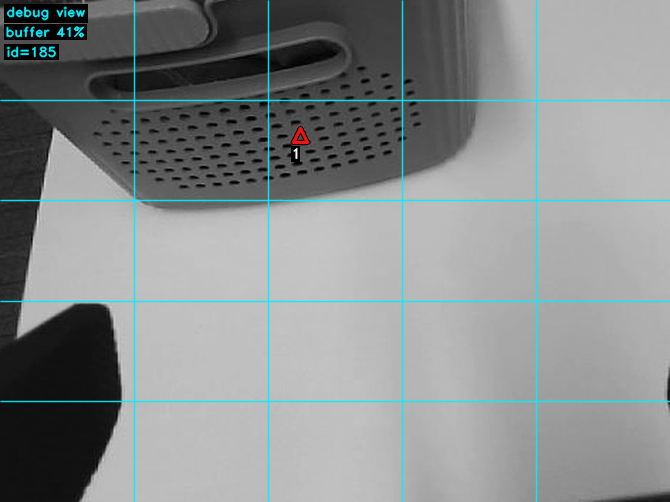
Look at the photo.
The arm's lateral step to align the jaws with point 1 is 5 centimeters to the left.
